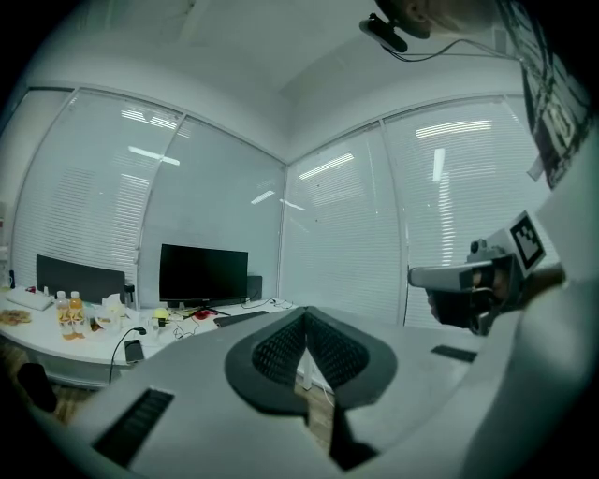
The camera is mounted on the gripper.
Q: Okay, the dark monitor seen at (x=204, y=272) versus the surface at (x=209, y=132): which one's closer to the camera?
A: The dark monitor seen at (x=204, y=272)
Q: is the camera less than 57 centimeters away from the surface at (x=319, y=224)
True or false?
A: False
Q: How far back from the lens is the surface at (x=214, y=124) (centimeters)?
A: 104.6 centimeters
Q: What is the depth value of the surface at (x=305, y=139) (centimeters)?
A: 159.0 centimeters
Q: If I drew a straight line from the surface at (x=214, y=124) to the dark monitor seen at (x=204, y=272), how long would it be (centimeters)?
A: 139.8 centimeters
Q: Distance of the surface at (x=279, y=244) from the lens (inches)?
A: 62.6 inches
